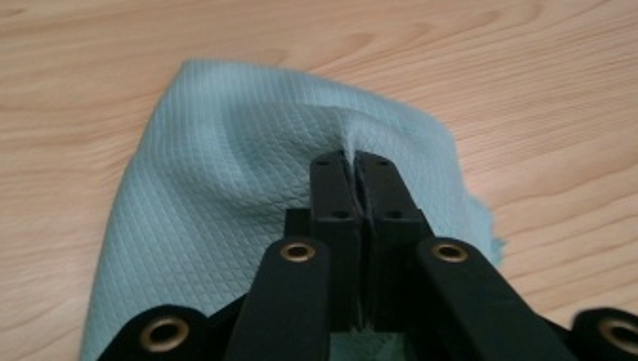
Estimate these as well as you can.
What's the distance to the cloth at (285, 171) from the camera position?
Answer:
13.9 centimetres.
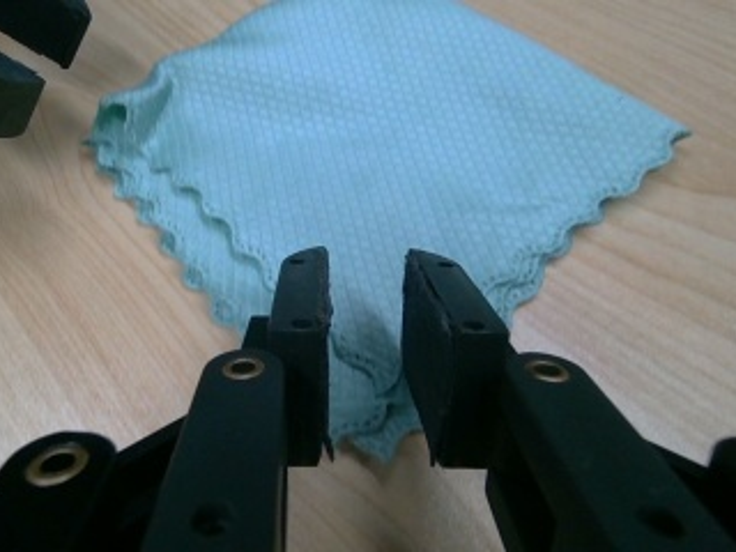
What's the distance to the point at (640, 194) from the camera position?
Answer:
14.4 centimetres.
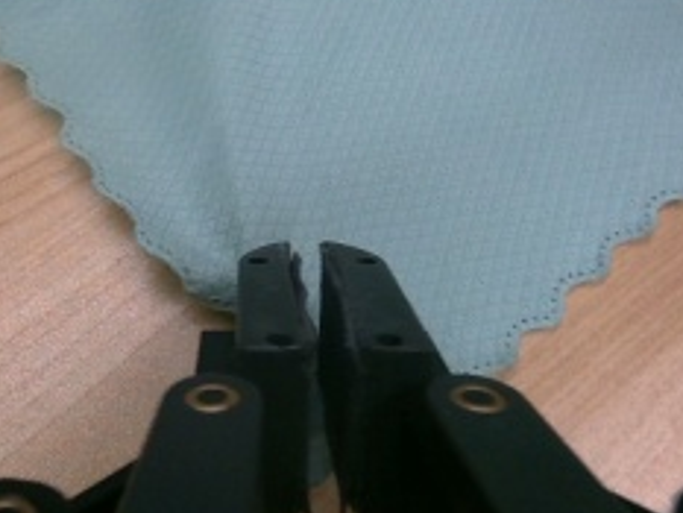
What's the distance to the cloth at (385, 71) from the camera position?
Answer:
13.2 centimetres.
